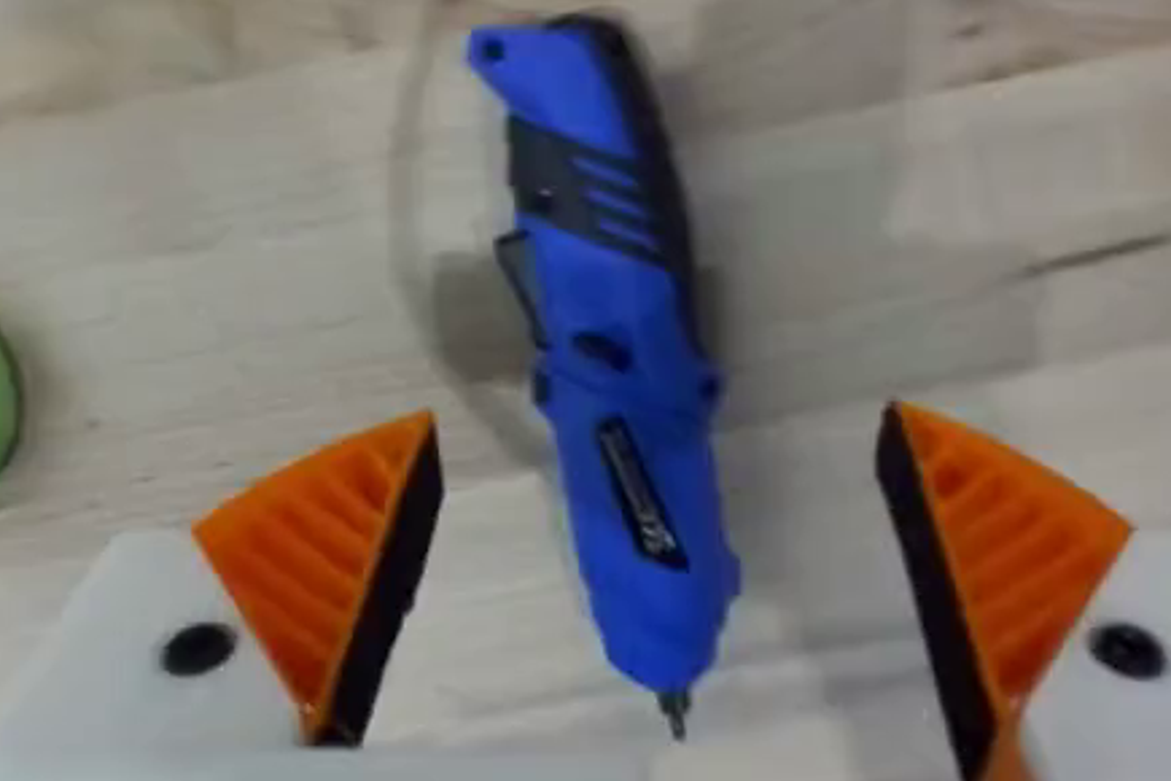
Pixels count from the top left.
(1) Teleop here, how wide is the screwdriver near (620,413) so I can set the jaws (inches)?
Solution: approximately 2.0 inches
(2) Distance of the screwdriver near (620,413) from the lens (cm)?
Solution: approximately 27.7 centimetres
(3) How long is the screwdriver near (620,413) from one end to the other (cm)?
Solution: approximately 21.8 centimetres
